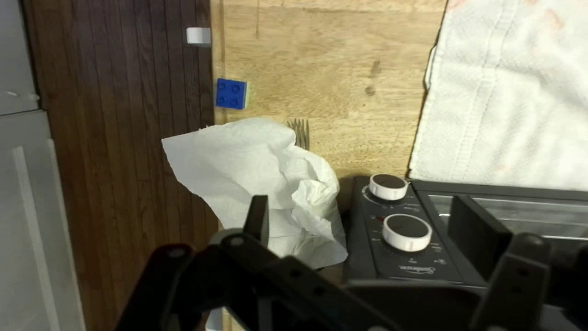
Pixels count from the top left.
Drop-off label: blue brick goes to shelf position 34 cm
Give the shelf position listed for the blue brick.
34 cm
For this image, determine the depth of the fork seen at (301, 133).
Approximately 44.5 centimeters.
please estimate depth for the spot at (291, 164)
Approximately 41.8 centimeters.
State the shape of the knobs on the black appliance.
The knobs are round.
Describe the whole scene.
A light wooden surface holds a crumpled white paper, a blue toy brick and a fork partly covered by the paper. A white cloth lies at the upper right, above a black appliance with two knobs. Dark wood planks and a grey surface are on the left, and black gripper parts fill the bottom of the view.
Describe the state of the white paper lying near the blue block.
It is crumpled and loosely bunched up.
